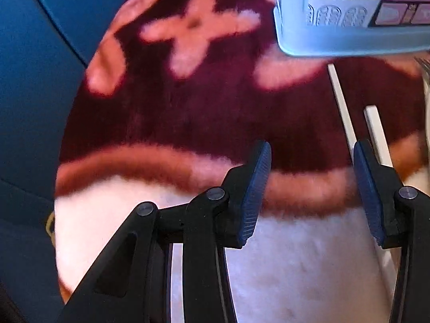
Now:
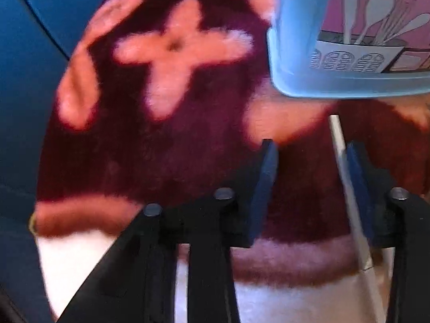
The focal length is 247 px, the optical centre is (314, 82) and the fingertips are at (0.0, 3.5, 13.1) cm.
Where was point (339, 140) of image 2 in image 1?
[337, 85]
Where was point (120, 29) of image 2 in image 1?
[144, 17]
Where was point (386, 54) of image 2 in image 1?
[367, 7]
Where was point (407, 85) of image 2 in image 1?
[395, 42]
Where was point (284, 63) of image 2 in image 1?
[286, 24]
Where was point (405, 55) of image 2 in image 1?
[384, 7]
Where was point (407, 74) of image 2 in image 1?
[392, 28]
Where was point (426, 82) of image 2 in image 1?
[413, 41]
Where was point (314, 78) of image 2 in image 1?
[312, 34]
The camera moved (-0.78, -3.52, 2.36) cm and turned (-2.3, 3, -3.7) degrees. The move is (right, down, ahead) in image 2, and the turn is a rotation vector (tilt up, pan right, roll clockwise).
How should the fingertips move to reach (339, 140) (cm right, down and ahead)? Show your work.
Match in image 1: (337, 85)
Lens distortion: small
With the camera's turn undone = (337, 85) rotated by (2.3, -3, 3.7) degrees = (324, 76)
Parallax in y = 76 - 140 = -64 px
Pixels from centre = 76 - 82 = -6 px
Depth = (focal length * move down - pixels from centre * move ahead) / parallax = (247 * (-3.52) - (-6) * 2.36) / (-64) = (-869.44 - (-14.16)) / (-64) = -855.28 / (-64) = 13.4 cm
Right of the camera = (x - centre x) * depth / focal length = (339 - 314) * 13.4 / 247 = 1.4 cm
Down from the camera = (y - centre y) * depth / focal length = (140 - 82) * 13.4 / 247 = 3.1 cm
Offset = (right, down, depth) - fingertips = (1.4, 3.1, 13.4) - (0.0, 3.5, 13.1) = (1.4, -0.4, 0.3) cm
Between the fingers? yes
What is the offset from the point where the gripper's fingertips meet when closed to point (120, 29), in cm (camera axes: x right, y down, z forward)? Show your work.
Match in image 1: (144, 17)
Lens distortion: too large to triangulate
Estimated depth ~ 14.7 cm
Right of the camera ~ -15.3 cm
Down from the camera ~ -4.2 cm
Offset = (right, down, depth) - fingertips = (-15.3, -4.2, 14.7) - (0.0, 3.5, 13.1) = (-15.3, -7.7, 1.6) cm
Between the fingers? no
